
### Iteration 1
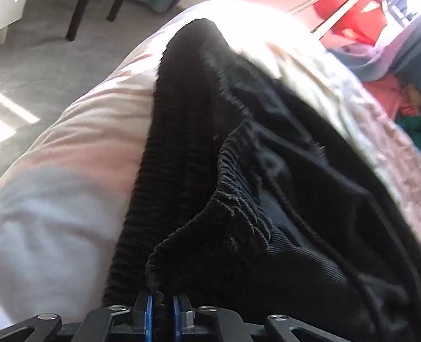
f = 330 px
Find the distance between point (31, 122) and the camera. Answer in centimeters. 90.5 cm

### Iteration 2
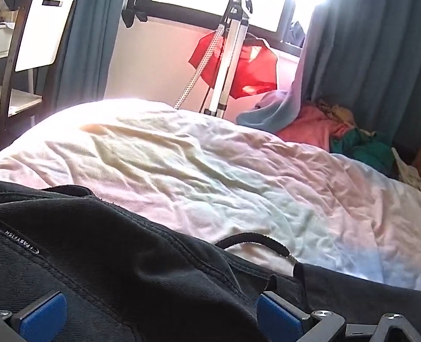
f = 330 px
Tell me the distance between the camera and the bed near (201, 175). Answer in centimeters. 50.1 cm
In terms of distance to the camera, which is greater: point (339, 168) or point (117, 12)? Point (117, 12)
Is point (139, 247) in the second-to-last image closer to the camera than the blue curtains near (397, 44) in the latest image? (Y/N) Y
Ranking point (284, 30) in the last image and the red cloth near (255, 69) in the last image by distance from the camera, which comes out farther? Point (284, 30) in the last image
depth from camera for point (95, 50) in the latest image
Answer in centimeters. 162.4 cm
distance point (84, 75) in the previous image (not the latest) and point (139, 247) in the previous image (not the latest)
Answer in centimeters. 115.5 cm
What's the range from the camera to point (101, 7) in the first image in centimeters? 148.1 cm
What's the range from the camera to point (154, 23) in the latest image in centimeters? 166.1 cm
